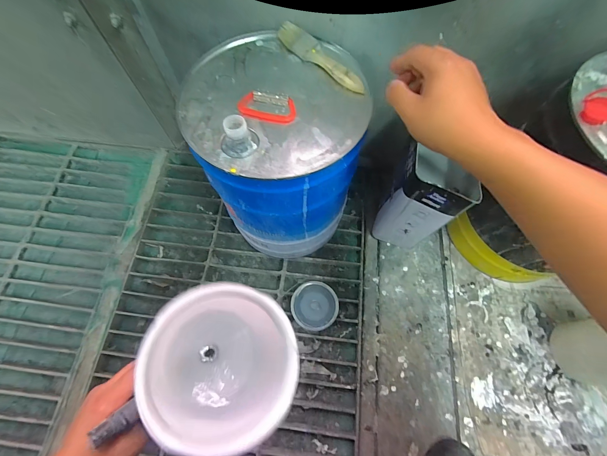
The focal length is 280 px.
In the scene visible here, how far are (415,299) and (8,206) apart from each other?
1043 millimetres

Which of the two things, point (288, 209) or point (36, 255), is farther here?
point (36, 255)

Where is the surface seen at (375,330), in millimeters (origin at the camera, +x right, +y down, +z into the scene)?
(158, 226, 619)

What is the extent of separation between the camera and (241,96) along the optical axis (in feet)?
1.291

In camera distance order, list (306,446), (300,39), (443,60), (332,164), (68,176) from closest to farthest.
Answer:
(443,60) < (332,164) < (300,39) < (306,446) < (68,176)

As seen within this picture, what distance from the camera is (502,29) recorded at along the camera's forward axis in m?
0.393

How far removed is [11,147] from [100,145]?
22.4 cm

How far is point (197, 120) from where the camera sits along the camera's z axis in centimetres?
37.5

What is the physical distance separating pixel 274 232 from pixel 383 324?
12.87 inches

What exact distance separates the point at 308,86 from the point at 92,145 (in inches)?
26.89

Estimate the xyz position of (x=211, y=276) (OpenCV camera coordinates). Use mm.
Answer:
(-223, 118, 684)

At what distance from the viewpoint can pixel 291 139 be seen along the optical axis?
36.8 centimetres

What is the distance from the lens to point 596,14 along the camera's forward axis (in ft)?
1.210

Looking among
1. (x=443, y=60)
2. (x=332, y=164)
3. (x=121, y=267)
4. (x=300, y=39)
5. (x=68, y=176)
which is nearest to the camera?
(x=443, y=60)

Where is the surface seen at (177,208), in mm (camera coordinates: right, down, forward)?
(-331, -50, 739)

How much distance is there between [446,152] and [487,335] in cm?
53.3

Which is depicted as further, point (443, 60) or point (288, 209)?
point (288, 209)

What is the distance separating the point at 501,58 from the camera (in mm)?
433

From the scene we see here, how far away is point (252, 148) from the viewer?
362 mm

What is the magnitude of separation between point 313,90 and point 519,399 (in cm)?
69.6

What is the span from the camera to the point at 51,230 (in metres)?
0.711

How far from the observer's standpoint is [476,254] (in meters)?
0.645

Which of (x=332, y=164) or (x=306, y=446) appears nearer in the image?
(x=332, y=164)
